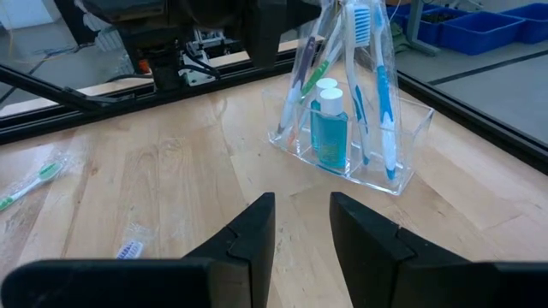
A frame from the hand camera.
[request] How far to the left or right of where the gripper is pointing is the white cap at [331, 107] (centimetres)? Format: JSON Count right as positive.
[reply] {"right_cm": 4.5}
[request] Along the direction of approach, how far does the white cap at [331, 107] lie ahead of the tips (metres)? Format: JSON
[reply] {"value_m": 0.178}
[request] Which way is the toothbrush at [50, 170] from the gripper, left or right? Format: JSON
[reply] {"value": "left"}
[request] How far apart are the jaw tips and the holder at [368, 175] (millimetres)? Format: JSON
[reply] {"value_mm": 220}
